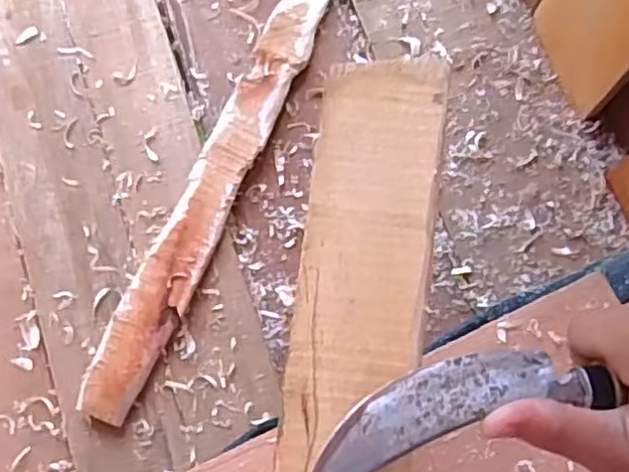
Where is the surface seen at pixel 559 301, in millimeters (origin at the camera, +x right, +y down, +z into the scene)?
(136, 36, 383)

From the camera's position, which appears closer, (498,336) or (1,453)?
(498,336)

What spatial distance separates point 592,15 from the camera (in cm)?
55.2

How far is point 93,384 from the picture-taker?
1.864 feet

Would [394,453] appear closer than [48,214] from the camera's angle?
Yes

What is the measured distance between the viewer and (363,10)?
671 mm

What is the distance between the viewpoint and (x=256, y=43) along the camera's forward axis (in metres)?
0.656

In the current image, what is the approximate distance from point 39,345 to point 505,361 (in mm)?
457

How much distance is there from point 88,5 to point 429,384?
1.891ft

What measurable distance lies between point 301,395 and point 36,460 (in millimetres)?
411

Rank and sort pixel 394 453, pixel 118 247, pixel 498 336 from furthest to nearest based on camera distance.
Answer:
pixel 118 247 > pixel 498 336 > pixel 394 453

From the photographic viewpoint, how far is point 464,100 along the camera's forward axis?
0.643 meters

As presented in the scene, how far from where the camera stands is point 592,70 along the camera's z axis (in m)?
0.580

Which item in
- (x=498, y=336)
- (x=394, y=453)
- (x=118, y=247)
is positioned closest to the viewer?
(x=394, y=453)

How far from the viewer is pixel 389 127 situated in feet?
0.852

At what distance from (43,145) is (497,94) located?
1.388ft

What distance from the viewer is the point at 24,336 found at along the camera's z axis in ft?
1.957

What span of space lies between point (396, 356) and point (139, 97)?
48.1 centimetres

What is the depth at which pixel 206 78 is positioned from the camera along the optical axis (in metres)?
0.659

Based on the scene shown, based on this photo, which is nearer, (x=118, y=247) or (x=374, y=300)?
(x=374, y=300)

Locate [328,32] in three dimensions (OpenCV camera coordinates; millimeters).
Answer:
(14, -198, 667)

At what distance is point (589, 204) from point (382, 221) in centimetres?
42.1

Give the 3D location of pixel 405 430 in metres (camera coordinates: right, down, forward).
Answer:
(0.031, 0.066, 0.239)
